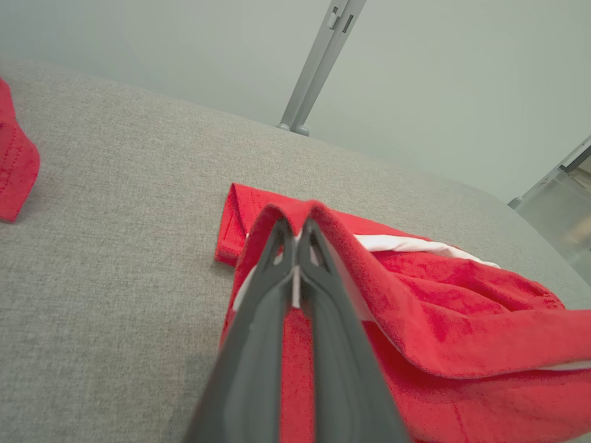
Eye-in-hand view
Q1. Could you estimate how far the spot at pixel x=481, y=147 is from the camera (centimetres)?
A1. 88 cm.

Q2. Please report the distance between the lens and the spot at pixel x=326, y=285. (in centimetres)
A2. That's 8 cm.

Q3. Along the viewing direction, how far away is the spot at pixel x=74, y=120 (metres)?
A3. That's 0.23 m.

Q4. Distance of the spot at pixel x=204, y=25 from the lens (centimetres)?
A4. It's 51 cm away.

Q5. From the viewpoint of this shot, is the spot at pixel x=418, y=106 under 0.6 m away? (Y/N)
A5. N

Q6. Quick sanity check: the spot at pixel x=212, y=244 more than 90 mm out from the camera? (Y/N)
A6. Y

